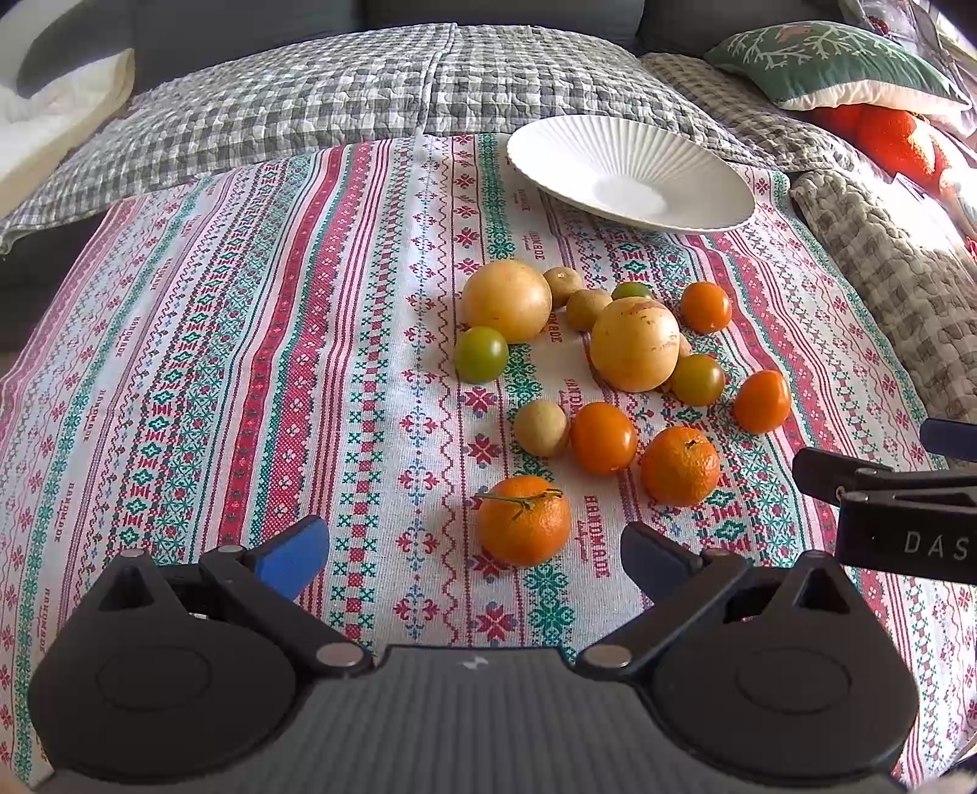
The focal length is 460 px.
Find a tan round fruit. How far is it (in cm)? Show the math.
Location: (507, 296)
Endpoints: (468, 280), (548, 318)
Apparent size = sqrt((548 - 468)**2 + (318 - 280)**2) = 89 px
Physical size ~ 4.8 cm
Depth = focal length * physical size / apparent size = 460 * 4.8 / 89 = 24.8 cm
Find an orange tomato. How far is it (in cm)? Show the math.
Location: (602, 433)
Endpoints: (587, 405), (618, 470)
Apparent size = sqrt((618 - 587)**2 + (470 - 405)**2) = 72 px
Physical size ~ 3.3 cm
Depth = focal length * physical size / apparent size = 460 * 3.3 / 72 = 21.1 cm
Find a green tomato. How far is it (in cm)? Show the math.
Location: (480, 351)
Endpoints: (481, 326), (481, 382)
Apparent size = 382 - 326 = 56 px
Physical size ~ 2.8 cm
Depth = focal length * physical size / apparent size = 460 * 2.8 / 56 = 23.0 cm
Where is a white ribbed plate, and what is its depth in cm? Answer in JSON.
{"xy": [618, 169], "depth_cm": 35.9}
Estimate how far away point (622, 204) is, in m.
0.33
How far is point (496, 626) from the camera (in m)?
0.17
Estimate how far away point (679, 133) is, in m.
0.37
